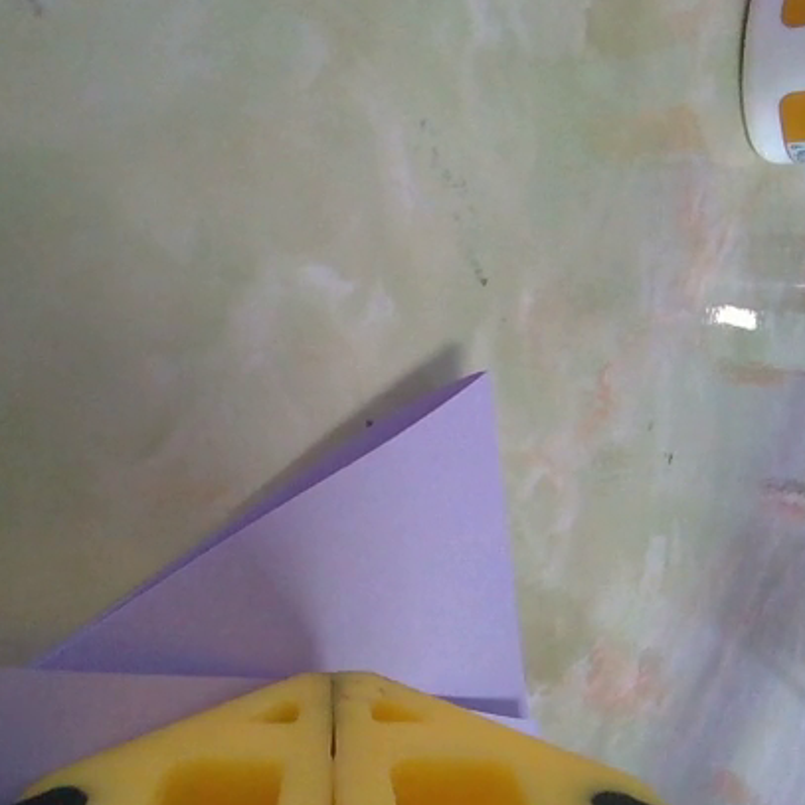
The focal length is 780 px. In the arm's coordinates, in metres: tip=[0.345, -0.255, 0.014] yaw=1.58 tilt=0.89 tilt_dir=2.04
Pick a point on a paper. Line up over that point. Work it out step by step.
Paper: pixel (374, 566)
Where the gripper would land: (333, 661)
Error right in the image ≈ 0.007 m
Error up in the image ≈ 0.011 m
Image right, in the arm's axes = (cos(yaw), sin(yaw)) = (cos(1.58), sin(1.58)) = (-0.009, 1.000)
Image up, in the arm's axes = (-sin(yaw), cos(yaw)) = (-1.000, -0.009)
Move = error right · image right + error up · image up = 0.007 · (-0.009, 1.000) + 0.011 · (-1.000, -0.009) = (-0.011, 0.007) m
Goal = tip + move = (0.345, -0.255) + (-0.011, 0.007) = (0.334, -0.248) m
Length of the move = √((-0.011)² + 0.007²) = 0.013 m
Lined up before moving (within 0.02 m)? 0.013 < 0.02, so yes
